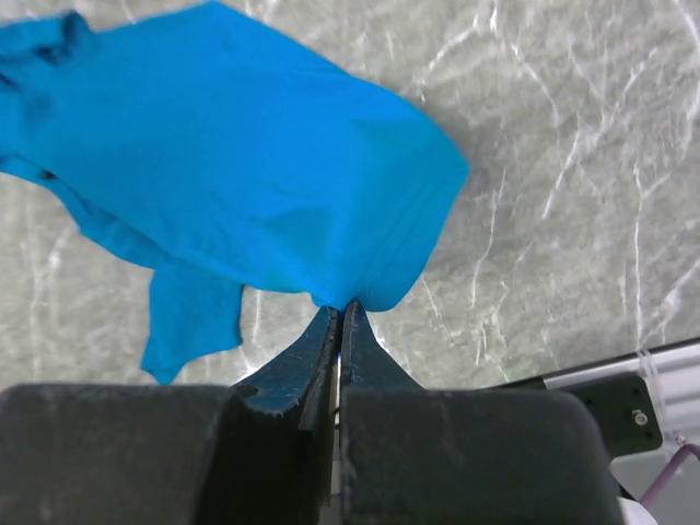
<question>From the camera, how far is the point at <257, 171>?
A: 11.2 inches B: 26.4 inches C: 7.3 inches D: 17.2 inches</question>
<answer>D</answer>
<question>Find the distance between the point at <188, 496> and the camera.
A: 0.7 inches B: 1.2 inches</question>
<answer>B</answer>
<question>Give an estimate of the distance between the point at <679, 211> and the point at <188, 496>.
A: 17.7 inches B: 11.9 inches C: 26.3 inches D: 39.2 inches</question>
<answer>A</answer>
<question>Find the depth of the point at <668, 434>.
A: 9.8 inches B: 15.0 inches</question>
<answer>B</answer>
<question>Need the closer of the point at <679, 211> and the point at <280, 444> to the camera.
A: the point at <679, 211> B: the point at <280, 444></question>
<answer>B</answer>
<question>What is the distance between the camera and the point at <168, 330>?
A: 17.9 inches B: 73.9 inches C: 8.8 inches D: 36.3 inches</question>
<answer>A</answer>
